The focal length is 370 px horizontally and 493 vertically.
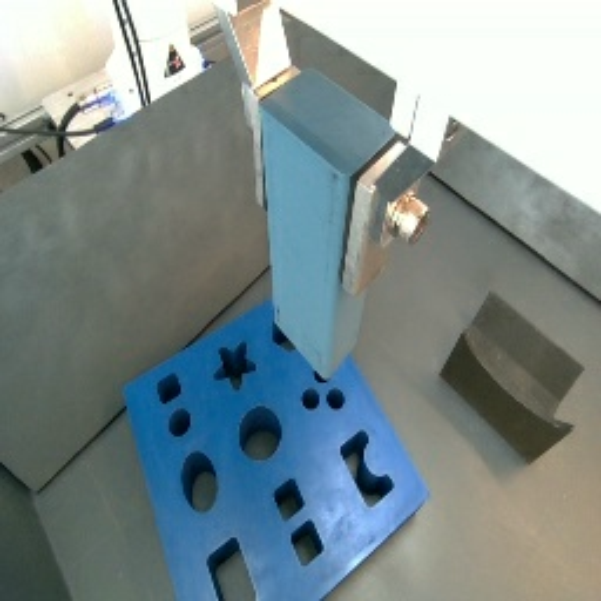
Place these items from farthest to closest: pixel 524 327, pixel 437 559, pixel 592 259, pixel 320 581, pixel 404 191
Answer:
pixel 592 259, pixel 524 327, pixel 437 559, pixel 320 581, pixel 404 191

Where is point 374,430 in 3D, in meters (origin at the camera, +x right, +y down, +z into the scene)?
(0.082, 0.097, 0.370)

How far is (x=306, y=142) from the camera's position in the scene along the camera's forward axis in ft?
0.38

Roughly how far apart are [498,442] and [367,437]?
0.17 m

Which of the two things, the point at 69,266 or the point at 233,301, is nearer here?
the point at 69,266

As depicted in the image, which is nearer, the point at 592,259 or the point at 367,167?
the point at 367,167

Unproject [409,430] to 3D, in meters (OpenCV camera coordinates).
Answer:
(0.134, 0.110, 0.423)

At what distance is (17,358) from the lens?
0.36 meters

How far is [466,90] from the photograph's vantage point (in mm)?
70

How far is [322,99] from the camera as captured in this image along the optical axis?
0.12 meters

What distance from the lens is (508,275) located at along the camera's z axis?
528 mm

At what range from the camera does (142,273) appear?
0.43 metres

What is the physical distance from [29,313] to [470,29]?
42.8 centimetres

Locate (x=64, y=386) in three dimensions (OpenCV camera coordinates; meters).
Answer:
(-0.245, 0.067, 0.390)

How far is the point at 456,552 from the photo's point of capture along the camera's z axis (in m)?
0.37

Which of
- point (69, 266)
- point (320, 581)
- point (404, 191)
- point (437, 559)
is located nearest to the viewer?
point (404, 191)

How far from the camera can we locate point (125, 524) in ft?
1.23

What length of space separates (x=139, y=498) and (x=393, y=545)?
26.5 cm

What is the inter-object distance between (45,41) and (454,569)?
3.163 feet

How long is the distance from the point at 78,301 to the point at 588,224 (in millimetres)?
630

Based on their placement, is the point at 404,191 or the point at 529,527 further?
the point at 529,527

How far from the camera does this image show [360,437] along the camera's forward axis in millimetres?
380

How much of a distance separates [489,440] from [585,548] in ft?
0.36
